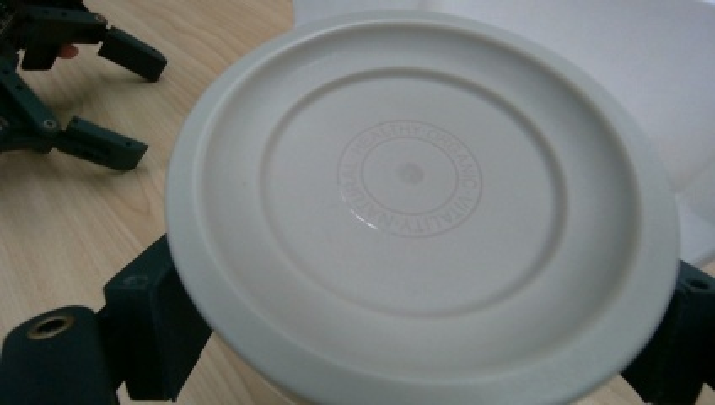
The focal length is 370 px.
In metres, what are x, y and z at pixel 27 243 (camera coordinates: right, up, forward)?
(-0.181, -0.023, 0.201)

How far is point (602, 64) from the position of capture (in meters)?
0.22

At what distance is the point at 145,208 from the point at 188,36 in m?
0.19

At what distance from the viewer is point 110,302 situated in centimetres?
6.3

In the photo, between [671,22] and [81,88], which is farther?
[81,88]

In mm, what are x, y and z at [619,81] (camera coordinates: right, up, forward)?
(155, 71, 215)

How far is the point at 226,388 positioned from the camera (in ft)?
0.52

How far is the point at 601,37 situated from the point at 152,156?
286 mm

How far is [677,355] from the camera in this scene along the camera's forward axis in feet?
0.21

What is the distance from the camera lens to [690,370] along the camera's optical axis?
0.07 metres

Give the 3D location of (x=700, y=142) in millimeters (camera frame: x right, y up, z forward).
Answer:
(187, 32, 198)

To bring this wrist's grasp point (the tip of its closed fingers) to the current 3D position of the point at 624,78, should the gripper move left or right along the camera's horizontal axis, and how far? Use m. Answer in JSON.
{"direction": "right", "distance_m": 0.147}

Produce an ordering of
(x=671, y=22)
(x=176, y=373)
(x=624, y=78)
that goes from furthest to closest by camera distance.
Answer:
(x=624, y=78) → (x=671, y=22) → (x=176, y=373)

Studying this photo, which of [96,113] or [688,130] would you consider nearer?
[688,130]

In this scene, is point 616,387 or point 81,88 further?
point 81,88

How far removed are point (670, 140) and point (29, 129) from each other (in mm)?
349

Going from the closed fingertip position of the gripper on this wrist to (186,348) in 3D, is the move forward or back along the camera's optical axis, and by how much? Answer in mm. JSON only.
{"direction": "back", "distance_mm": 38}

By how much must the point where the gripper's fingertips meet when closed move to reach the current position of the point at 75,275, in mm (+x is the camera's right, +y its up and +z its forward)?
(-155, -32, 76)

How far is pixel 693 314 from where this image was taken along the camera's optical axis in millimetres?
63

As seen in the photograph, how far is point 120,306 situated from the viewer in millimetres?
63

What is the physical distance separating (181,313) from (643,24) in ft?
0.83

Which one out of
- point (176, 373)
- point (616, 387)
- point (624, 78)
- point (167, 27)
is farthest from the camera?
point (167, 27)

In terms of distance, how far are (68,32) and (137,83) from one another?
56mm

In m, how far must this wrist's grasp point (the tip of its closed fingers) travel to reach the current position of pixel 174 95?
0.24

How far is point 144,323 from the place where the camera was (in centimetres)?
6.4

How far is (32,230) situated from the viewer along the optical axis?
0.674 ft
